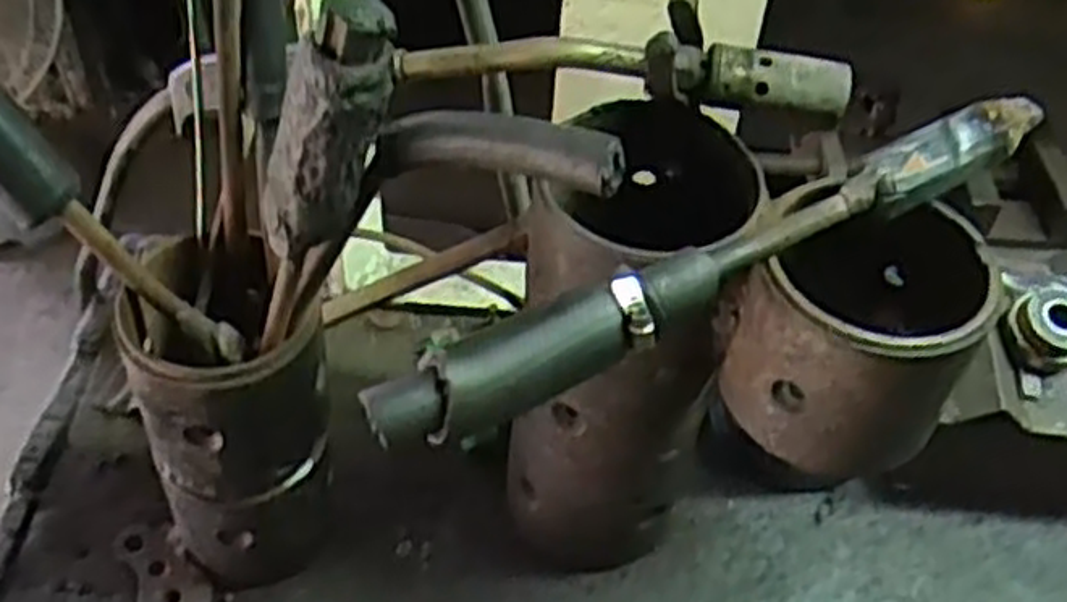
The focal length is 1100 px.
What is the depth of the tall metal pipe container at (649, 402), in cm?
49.4
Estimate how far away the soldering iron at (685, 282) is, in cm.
38.2
